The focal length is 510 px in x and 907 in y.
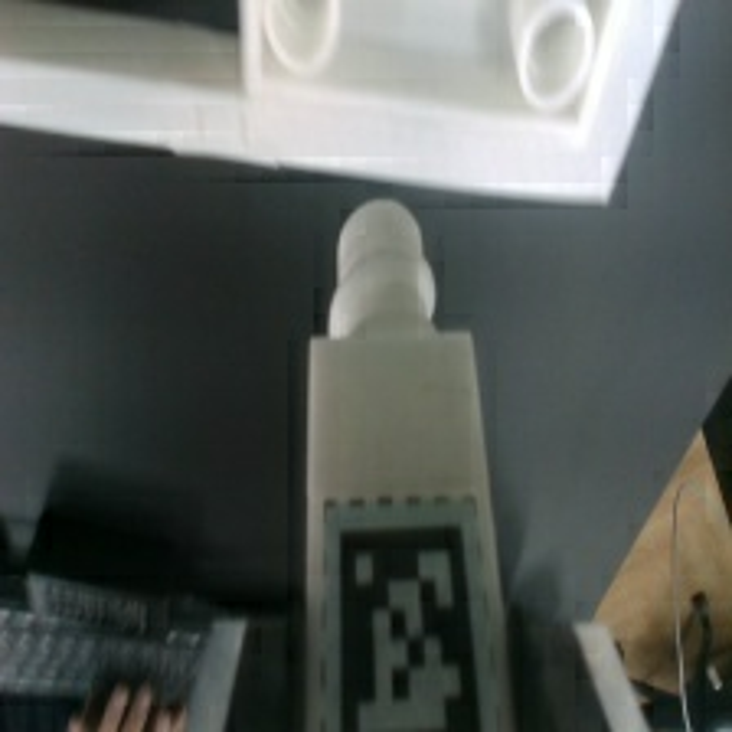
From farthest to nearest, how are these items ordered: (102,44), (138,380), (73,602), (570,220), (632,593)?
(632,593), (73,602), (138,380), (570,220), (102,44)

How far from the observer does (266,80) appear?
24.2 cm

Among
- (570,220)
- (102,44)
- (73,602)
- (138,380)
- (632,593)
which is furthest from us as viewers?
(632,593)

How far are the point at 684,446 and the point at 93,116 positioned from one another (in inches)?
16.95

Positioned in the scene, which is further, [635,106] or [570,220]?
[570,220]

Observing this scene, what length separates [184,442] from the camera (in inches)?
15.99

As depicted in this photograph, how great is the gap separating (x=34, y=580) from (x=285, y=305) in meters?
0.27

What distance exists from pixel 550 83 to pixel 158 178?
0.21 metres

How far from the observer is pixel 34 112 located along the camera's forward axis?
24.7 cm

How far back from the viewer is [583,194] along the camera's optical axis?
10.60 inches

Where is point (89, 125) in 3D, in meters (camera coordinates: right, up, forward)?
(-0.136, 0.064, 0.250)

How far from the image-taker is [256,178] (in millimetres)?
294

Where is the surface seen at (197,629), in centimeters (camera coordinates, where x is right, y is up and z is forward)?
(-16.0, -13.9, 47.7)

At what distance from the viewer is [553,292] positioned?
0.34 metres

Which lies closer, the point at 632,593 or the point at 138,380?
the point at 138,380

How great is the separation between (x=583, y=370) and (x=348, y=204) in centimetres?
18.9

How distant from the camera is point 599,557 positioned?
1.611 ft

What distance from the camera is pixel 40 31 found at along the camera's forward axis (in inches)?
9.44

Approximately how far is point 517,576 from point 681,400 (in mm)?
180

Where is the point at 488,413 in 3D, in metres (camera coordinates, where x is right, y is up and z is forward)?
(0.090, -0.023, 0.394)

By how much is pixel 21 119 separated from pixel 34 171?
0.05 m

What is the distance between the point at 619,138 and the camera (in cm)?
25.5

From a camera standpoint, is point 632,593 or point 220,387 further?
point 632,593
